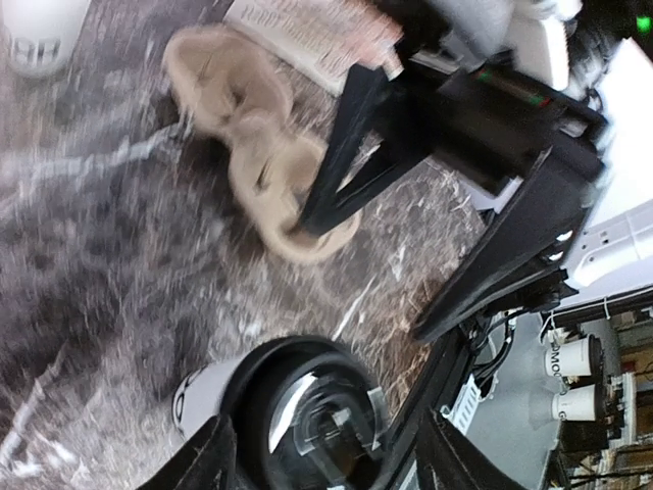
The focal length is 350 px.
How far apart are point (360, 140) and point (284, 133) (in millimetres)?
151

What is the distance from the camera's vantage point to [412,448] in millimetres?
316

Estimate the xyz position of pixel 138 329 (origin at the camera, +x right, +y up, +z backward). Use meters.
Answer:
(-0.116, -0.053, -0.201)

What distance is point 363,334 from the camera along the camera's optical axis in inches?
12.60

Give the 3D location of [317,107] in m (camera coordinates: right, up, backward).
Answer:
(0.000, 0.157, -0.375)

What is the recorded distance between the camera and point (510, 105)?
4.07 inches

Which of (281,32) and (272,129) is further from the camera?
(281,32)

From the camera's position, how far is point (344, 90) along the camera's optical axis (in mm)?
140

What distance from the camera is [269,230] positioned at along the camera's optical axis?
0.229 metres

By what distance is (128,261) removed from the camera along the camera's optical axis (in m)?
0.209

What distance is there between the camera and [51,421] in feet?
0.485

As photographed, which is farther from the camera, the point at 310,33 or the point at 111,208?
the point at 310,33

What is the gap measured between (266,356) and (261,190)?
0.187 metres

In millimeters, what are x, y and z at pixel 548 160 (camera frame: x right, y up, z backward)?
(72, 27, -90)

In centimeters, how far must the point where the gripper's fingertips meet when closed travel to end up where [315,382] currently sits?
3.4

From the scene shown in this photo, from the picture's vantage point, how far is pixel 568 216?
0.087 metres

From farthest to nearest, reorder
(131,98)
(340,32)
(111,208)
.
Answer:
1. (340,32)
2. (131,98)
3. (111,208)

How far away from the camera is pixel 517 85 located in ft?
0.343

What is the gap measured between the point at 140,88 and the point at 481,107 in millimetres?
260

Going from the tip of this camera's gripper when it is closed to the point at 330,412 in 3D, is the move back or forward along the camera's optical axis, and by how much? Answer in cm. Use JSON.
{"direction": "forward", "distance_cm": 3.4}

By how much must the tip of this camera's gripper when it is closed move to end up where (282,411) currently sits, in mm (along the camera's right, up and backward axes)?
(-15, -4, -21)

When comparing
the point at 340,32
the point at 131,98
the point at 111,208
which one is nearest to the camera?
the point at 111,208

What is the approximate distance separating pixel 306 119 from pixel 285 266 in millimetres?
169

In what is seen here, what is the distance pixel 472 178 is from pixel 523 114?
0.185 ft

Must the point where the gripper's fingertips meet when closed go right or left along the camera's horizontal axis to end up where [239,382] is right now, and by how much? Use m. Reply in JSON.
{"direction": "left", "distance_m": 0.031}

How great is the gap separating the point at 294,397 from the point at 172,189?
0.614 feet
